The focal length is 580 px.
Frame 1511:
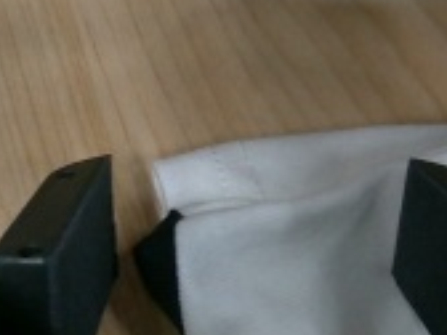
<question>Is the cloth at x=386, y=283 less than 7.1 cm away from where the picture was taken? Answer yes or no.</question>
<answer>no</answer>
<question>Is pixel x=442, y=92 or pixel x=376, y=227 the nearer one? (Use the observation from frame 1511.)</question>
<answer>pixel x=376, y=227</answer>
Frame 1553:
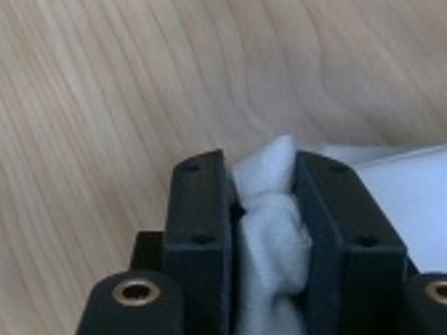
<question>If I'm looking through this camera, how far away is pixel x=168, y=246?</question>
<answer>about 7.7 cm</answer>
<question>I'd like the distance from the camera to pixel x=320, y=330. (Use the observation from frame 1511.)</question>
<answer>about 10.9 cm</answer>
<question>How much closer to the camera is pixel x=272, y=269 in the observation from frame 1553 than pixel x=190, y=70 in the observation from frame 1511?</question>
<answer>3.7 cm</answer>
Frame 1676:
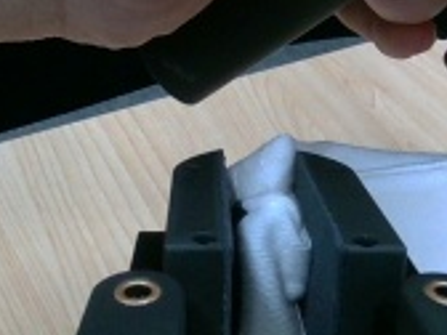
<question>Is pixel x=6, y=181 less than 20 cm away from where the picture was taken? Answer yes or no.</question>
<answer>no</answer>
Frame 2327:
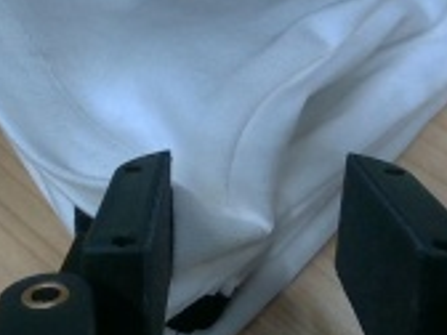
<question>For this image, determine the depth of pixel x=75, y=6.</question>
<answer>about 17.5 cm</answer>
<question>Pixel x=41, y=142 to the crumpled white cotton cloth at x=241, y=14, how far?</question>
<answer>about 6.7 cm</answer>
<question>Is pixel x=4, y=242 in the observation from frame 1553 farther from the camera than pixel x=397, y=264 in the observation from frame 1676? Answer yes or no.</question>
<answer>yes</answer>
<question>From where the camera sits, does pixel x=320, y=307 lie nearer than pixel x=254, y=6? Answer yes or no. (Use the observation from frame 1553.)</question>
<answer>yes</answer>
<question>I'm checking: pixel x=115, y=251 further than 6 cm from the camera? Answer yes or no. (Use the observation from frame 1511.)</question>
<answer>yes</answer>
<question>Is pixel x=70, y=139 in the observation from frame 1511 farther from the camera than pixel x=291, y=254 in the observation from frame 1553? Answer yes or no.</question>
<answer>yes</answer>
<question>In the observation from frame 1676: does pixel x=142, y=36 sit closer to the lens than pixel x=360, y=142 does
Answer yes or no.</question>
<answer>yes</answer>
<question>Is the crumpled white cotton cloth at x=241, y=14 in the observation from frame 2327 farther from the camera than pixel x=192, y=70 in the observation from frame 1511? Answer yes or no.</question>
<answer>yes</answer>
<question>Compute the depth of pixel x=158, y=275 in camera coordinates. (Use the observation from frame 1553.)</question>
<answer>about 7.6 cm</answer>
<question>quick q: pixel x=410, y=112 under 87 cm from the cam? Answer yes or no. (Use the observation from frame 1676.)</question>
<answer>yes</answer>
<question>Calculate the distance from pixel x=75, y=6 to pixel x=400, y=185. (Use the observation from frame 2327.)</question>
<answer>about 12.4 cm</answer>
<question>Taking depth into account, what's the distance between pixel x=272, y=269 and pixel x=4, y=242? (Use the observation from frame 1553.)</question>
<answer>about 8.4 cm</answer>
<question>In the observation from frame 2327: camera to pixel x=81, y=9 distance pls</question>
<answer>about 17.5 cm</answer>
